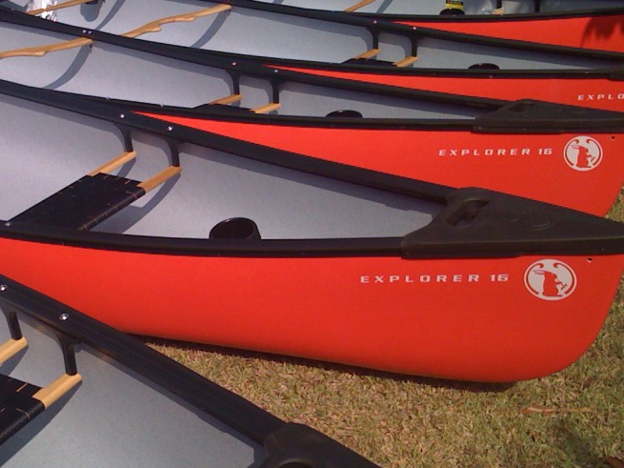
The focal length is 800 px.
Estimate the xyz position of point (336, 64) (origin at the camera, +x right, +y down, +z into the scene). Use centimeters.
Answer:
(16, -114, 540)

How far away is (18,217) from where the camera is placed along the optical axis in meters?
3.99

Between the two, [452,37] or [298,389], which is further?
[452,37]

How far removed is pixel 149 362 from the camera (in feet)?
8.64

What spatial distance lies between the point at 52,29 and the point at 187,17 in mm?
1041

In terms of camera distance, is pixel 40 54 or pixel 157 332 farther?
pixel 40 54

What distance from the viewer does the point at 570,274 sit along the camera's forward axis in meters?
3.40

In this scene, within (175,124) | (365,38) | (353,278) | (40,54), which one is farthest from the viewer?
(365,38)

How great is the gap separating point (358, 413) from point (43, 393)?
1506 millimetres

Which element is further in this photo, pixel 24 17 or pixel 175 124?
pixel 24 17

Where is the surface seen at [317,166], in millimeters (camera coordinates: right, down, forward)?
(26, -335, 3971)

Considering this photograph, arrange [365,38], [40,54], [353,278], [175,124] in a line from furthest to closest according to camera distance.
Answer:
[365,38]
[40,54]
[175,124]
[353,278]

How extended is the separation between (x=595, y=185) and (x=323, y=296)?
1.95 metres

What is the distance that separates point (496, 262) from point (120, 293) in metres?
1.78

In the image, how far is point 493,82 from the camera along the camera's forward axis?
5.33 meters

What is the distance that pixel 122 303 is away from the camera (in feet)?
12.8

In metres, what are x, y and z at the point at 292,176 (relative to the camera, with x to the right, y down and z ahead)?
(-0.10, -0.30, 4.17)

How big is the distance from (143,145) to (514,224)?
2.22 metres

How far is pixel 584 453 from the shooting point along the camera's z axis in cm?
355

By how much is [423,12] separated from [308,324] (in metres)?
4.78

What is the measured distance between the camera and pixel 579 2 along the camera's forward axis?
688 centimetres

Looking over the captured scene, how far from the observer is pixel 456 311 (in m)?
3.54

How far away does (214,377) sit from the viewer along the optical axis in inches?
155
